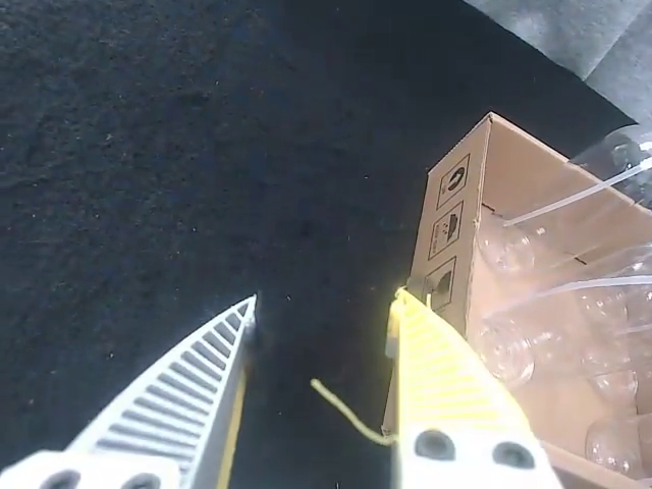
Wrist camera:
Find the distance between the surface at (499, 250) and the camera. (in inches)
=> 10.4 in
Find the distance between the box located at (452, 220) and the camera. (in inches)
=> 8.5 in
Find the distance between the surface at (508, 77) and the camera. (in inches)
=> 13.8 in
Find the distance between the surface at (514, 319) and the camera. (in inches)
=> 9.6 in
Find the distance between the surface at (25, 79) and the camera. (in inches)
=> 7.8 in
Find the distance between the surface at (198, 251) and the camera. (in inches)
=> 7.5 in
Not the pixel distance, the real one: how far is the box located at (452, 220) from the surface at (508, 77)? (in inches)
=> 7.7 in
What's the distance from my viewpoint to the surface at (534, 368)? (in inches)
=> 9.2 in
